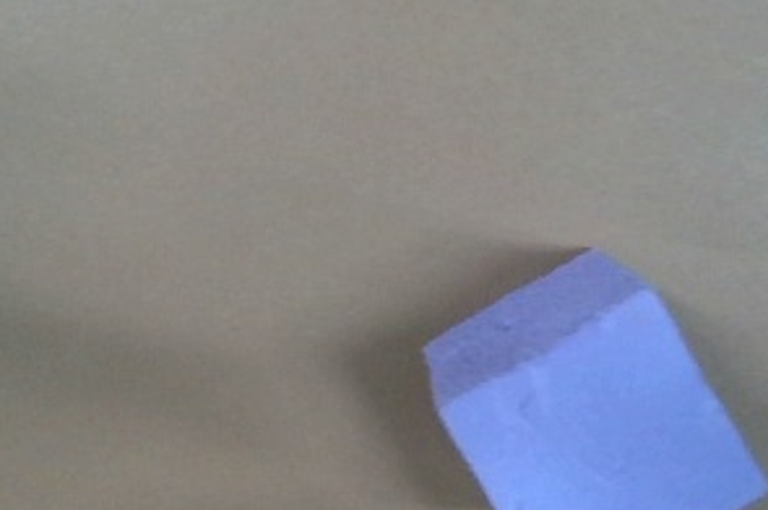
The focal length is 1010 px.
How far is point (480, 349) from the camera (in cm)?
26.2
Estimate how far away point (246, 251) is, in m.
0.296
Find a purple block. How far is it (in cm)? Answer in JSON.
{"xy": [579, 409], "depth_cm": 23.9}
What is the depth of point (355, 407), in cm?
30.2
